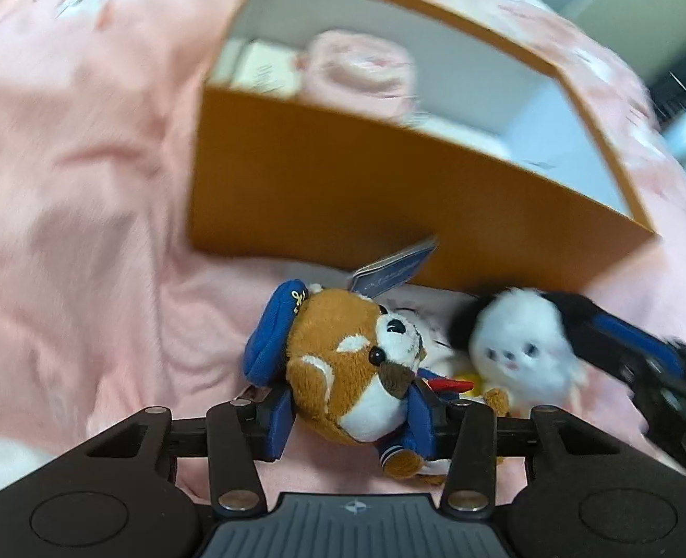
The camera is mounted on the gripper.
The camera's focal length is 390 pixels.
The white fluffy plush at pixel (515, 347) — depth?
22.1 cm from the camera.
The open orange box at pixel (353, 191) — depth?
17.4 cm from the camera.
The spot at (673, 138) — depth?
230.8 cm from the camera.
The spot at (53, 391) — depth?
12.3 cm from the camera.
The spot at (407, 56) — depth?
29.7 cm from the camera.
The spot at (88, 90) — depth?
15.3 cm from the camera.
